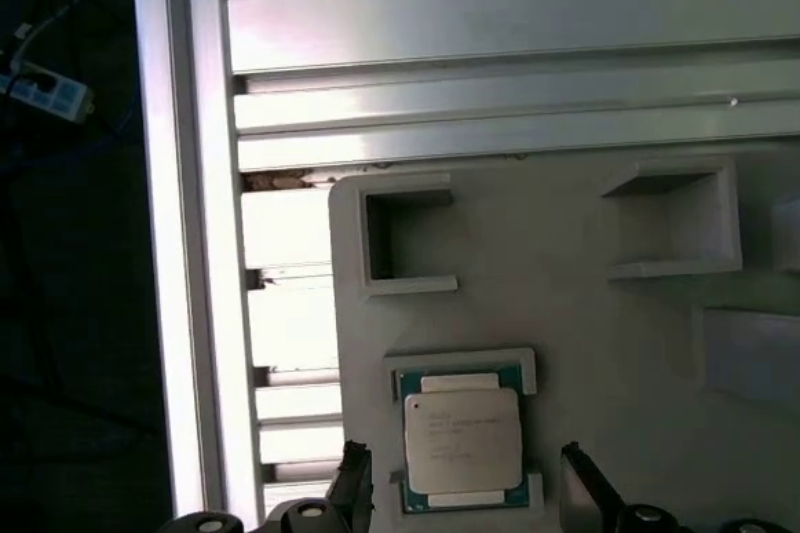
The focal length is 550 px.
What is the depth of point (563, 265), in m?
0.216
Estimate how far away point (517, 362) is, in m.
0.204
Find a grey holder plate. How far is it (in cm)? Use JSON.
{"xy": [618, 384], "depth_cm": 21.6}
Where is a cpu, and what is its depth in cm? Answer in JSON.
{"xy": [463, 438], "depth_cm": 20.1}
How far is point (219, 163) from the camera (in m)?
0.222
